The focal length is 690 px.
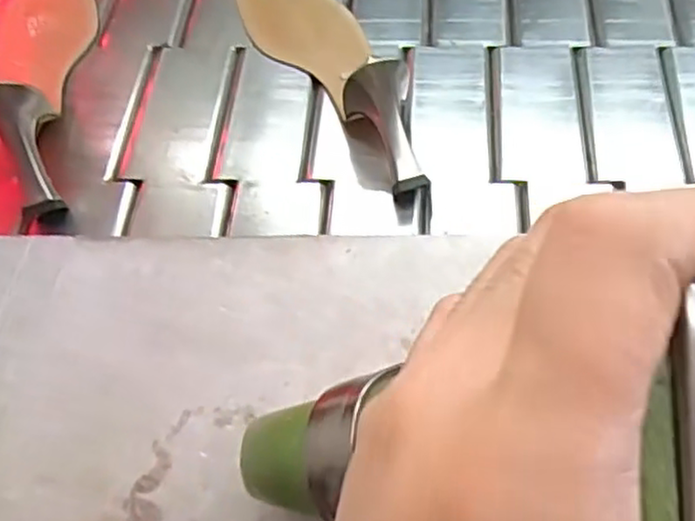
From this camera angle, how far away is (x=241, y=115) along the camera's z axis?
1.636ft

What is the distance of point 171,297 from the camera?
1.210 ft

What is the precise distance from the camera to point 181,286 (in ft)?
1.22

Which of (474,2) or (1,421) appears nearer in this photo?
(1,421)

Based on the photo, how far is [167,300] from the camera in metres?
0.37

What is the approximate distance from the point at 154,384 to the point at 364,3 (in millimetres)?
351

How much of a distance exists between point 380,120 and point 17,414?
0.25 meters

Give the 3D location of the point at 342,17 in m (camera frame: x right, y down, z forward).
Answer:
(-0.003, -0.187, 0.530)

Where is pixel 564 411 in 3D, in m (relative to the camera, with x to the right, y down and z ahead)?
(0.031, 0.021, 0.097)

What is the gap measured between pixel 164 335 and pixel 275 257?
6.7 centimetres

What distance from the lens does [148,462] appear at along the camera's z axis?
1.068 feet

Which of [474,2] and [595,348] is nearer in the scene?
[595,348]

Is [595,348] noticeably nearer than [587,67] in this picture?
Yes

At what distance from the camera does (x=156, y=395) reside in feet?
1.12

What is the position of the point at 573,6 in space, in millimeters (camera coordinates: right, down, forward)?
(176, -199, 524)

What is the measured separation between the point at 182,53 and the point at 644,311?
49.9 cm

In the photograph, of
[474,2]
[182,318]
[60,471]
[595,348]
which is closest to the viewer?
[595,348]

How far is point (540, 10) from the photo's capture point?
1.730 ft

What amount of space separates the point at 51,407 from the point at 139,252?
8.8cm

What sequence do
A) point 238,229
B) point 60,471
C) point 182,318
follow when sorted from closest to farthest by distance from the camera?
point 60,471 < point 182,318 < point 238,229

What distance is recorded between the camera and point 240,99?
507mm

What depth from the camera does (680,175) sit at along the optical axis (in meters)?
0.44
